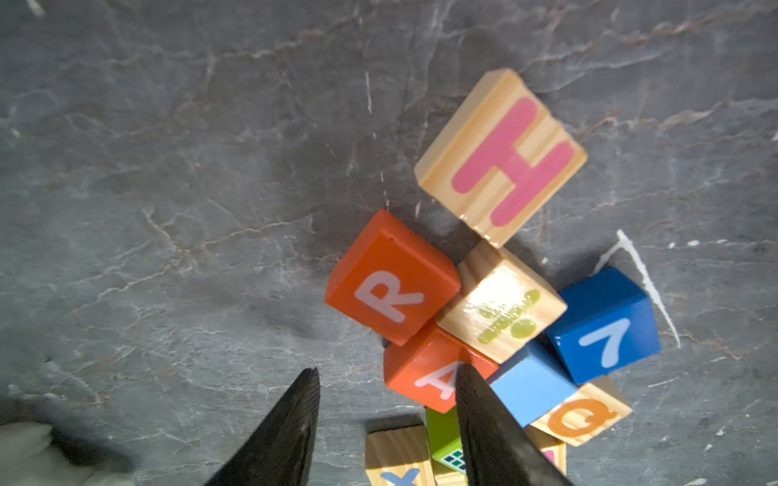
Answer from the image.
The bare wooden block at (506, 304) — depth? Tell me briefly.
3.3 inches from the camera.

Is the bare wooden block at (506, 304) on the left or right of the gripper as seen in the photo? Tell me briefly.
My answer: right.

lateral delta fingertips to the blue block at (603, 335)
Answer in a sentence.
That's 2.8 inches right.

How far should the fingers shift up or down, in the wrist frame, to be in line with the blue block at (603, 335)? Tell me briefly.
0.8 inches up.

